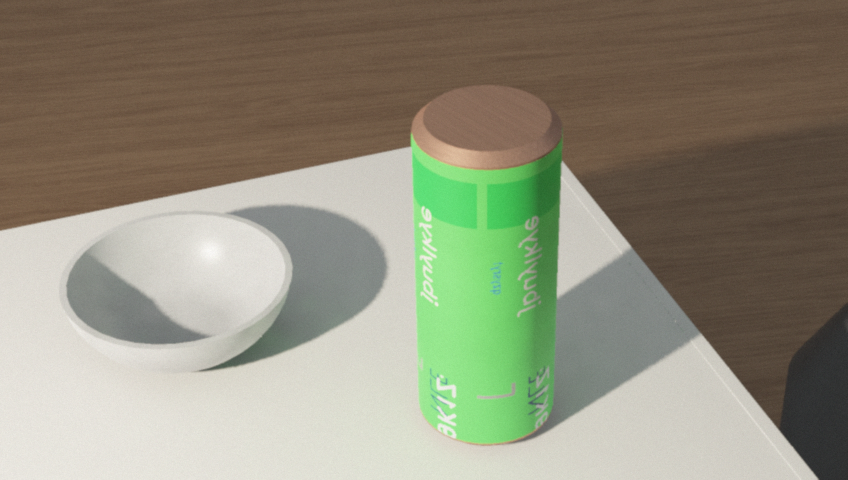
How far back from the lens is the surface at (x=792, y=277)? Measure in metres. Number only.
1.248
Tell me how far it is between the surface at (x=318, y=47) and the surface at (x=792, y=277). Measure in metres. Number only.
0.544
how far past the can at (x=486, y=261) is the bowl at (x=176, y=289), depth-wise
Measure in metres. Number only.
0.133
